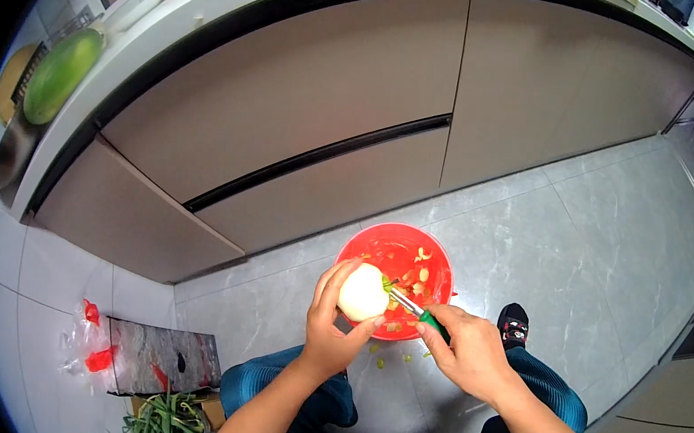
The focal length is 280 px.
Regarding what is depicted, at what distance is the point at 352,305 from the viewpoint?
318 millimetres

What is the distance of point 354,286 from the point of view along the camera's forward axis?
0.32 meters

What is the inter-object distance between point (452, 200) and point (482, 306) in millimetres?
403

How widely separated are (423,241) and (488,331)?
0.41 metres

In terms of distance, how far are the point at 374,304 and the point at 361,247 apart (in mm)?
339

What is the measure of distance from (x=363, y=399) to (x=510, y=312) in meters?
0.55

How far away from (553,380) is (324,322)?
42.3 centimetres

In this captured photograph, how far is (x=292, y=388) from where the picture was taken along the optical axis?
0.954 ft

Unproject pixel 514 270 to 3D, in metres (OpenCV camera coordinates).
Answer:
(0.576, 0.185, 0.815)

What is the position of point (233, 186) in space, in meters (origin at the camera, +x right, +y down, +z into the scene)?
(-0.265, -0.071, 0.598)

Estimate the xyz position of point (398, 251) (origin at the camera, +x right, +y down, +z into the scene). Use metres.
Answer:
(0.127, 0.088, 0.674)

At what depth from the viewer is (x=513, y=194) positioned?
94.1 cm

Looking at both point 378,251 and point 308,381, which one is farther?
point 378,251

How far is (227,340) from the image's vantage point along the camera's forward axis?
2.951ft

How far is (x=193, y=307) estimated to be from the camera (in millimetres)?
999

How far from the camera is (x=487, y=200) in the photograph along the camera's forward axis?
947 millimetres

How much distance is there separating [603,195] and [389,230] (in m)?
1.11

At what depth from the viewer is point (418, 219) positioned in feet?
3.12

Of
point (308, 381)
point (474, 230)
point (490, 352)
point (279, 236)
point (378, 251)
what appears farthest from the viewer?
point (279, 236)

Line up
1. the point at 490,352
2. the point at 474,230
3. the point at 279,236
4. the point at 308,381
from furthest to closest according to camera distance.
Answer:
the point at 279,236 → the point at 474,230 → the point at 308,381 → the point at 490,352

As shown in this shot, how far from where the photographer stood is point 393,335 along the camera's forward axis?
21.94 inches

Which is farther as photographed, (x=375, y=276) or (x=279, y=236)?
(x=279, y=236)

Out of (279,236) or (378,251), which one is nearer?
(378,251)
